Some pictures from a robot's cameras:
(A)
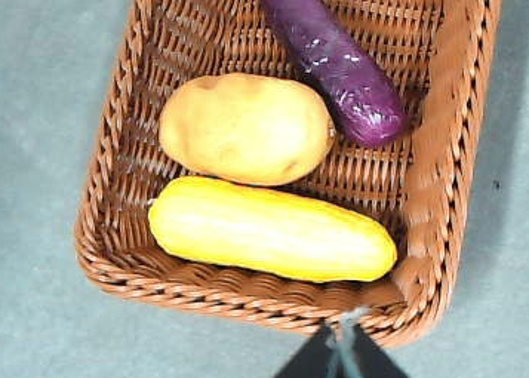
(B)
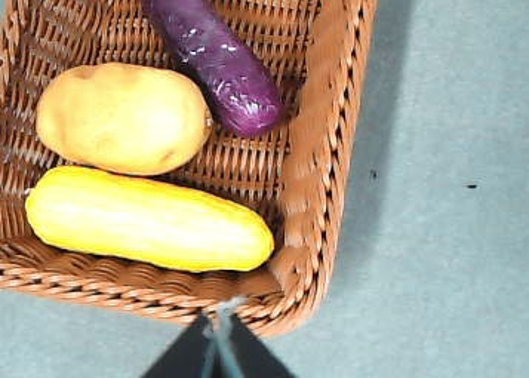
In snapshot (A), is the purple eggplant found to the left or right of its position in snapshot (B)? right
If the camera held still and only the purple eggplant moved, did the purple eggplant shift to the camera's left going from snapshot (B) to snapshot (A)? no
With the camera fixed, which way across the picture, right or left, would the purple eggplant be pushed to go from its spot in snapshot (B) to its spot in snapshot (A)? right
